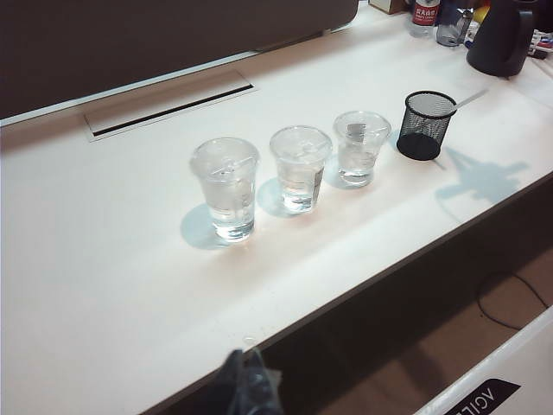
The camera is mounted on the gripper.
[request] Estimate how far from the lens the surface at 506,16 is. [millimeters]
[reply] Around 886 millimeters
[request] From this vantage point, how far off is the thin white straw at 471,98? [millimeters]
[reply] Around 903 millimeters
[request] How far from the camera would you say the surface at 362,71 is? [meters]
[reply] Around 1.002 meters
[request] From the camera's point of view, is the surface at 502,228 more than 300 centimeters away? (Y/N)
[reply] N
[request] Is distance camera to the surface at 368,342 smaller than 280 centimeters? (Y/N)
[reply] Y
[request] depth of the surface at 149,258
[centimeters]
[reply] Around 60.4 centimeters
